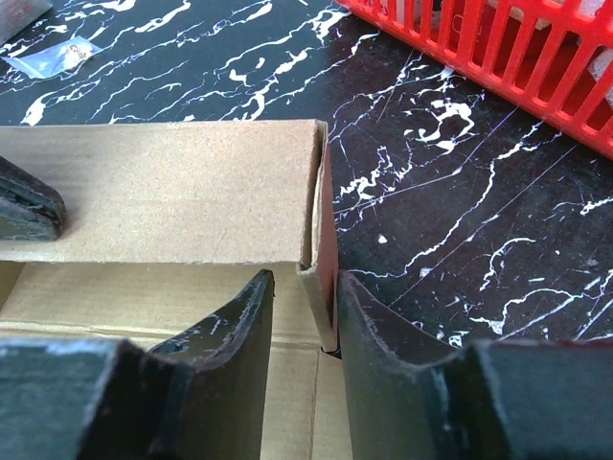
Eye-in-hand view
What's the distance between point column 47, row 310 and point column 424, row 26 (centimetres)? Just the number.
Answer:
26.8
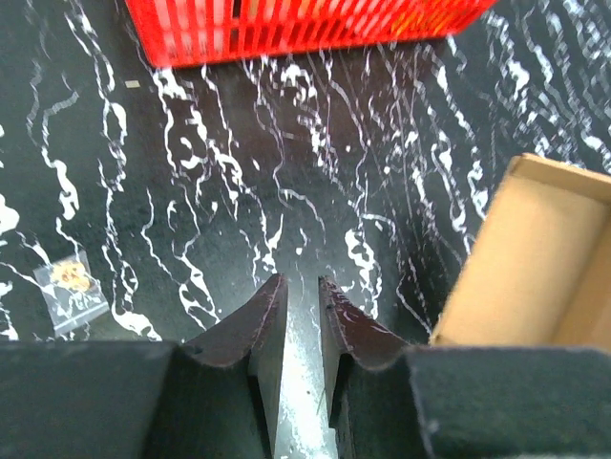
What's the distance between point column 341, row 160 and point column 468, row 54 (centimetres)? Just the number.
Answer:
24.6
